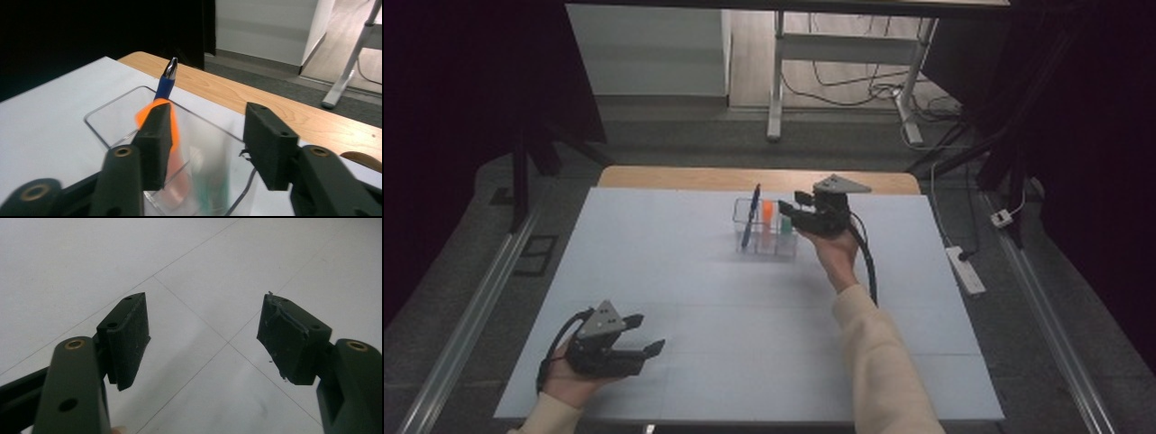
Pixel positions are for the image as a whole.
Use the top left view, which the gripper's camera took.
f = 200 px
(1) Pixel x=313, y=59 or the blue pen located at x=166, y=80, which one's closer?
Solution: The blue pen located at x=166, y=80.
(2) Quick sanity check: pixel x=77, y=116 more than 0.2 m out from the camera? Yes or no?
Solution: Yes.
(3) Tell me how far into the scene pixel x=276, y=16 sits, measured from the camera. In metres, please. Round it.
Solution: Around 1.35 m.
